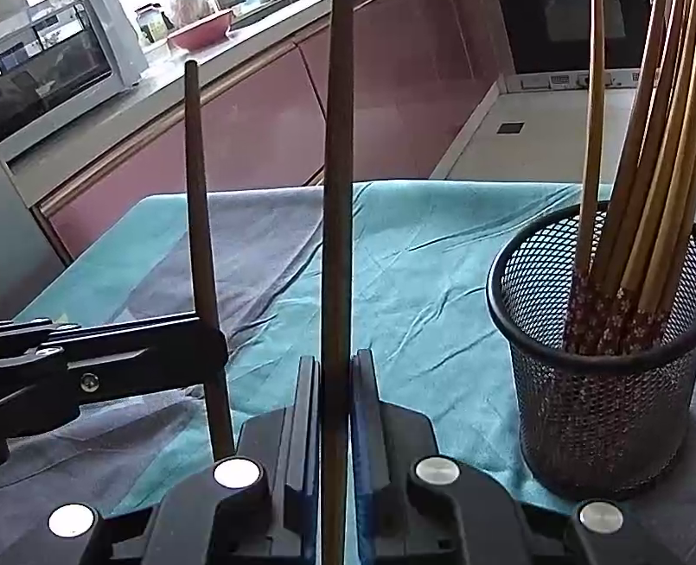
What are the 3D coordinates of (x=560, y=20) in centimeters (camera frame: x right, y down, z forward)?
(95.3, -113.5, 199.7)

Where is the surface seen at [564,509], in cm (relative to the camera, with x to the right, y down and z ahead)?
(9.1, 9.7, 19.7)

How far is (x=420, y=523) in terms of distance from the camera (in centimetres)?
7.4

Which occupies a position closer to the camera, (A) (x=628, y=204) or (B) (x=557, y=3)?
(A) (x=628, y=204)

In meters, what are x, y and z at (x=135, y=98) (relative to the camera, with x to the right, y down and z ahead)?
(-0.374, -0.319, 0.838)

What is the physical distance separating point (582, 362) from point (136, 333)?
12.4 centimetres

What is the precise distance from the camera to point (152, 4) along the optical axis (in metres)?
1.39

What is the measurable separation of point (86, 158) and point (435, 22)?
4.875 ft

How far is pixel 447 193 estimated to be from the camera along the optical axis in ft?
1.29

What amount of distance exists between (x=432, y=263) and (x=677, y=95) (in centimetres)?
21.5

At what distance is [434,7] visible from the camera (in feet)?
5.82

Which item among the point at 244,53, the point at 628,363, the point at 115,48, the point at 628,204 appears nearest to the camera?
the point at 628,363

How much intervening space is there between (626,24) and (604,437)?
2320 mm

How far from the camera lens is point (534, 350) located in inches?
6.06

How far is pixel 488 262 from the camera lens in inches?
13.29

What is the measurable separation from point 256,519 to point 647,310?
0.16m

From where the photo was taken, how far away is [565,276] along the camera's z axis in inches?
8.36

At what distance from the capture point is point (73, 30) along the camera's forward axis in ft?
2.69

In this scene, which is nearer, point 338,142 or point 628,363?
point 338,142

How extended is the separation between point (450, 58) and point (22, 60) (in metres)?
1.58

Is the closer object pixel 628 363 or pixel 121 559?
pixel 121 559

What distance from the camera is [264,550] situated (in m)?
0.07

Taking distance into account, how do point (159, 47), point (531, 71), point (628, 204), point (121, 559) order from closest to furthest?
point (121, 559) < point (628, 204) < point (159, 47) < point (531, 71)
